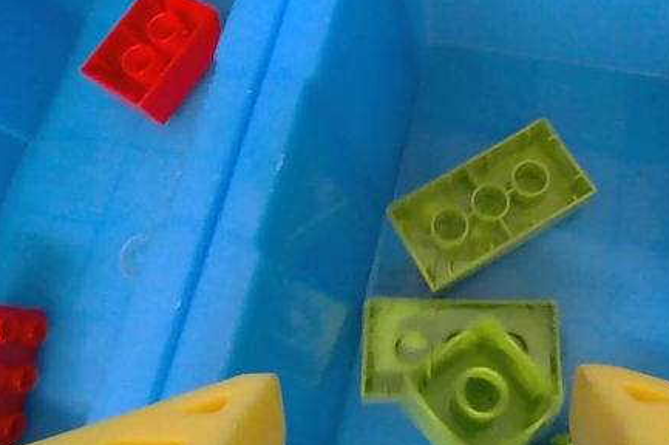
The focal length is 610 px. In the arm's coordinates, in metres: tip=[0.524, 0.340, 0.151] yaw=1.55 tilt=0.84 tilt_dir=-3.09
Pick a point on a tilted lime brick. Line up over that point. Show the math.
Tilted lime brick: pixel (479, 391)
Where the gripper would land: (450, 406)
Error right in the picture ≈ 0.009 m
Error up in the picture ≈ 0.004 m
Picture right, in the arm's axes = (cos(yaw), sin(yaw)) = (cos(1.55), sin(1.55)) = (0.021, 1.000)
Picture up, in the arm's axes = (-sin(yaw), cos(yaw)) = (-1.000, 0.021)
Move = error right × picture right + error up × picture up = 0.009 × (0.021, 1.000) + 0.004 × (-1.000, 0.021) = (-0.004, 0.009) m
Target = tip + move = (0.524, 0.340) + (-0.004, 0.009) = (0.520, 0.349) m
Length of the move = √((-0.004)² + 0.009²) = 0.010 m
Already lined up (within 0.02 m)? 0.010 < 0.02, so yes
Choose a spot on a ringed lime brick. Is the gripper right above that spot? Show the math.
Ringed lime brick: pixel (493, 203)
Where the gripper would land: (450, 406)
Error right in the picture ≈ 0.017 m
Error up in the picture ≈ 0.065 m
Picture right, in the arm's axes = (cos(yaw), sin(yaw)) = (cos(1.55), sin(1.55)) = (0.021, 1.000)
Picture up, in the arm's axes = (-sin(yaw), cos(yaw)) = (-1.000, 0.021)
Move = error right × picture right + error up × picture up = 0.017 × (0.021, 1.000) + 0.065 × (-1.000, 0.021) = (-0.065, 0.018) m
Target = tip + move = (0.524, 0.340) + (-0.065, 0.018) = (0.459, 0.358) m
Length of the move = √((-0.065)² + 0.018²) = 0.067 m
Lined up (within 0.02 m)? 0.067 ≥ 0.02, so no
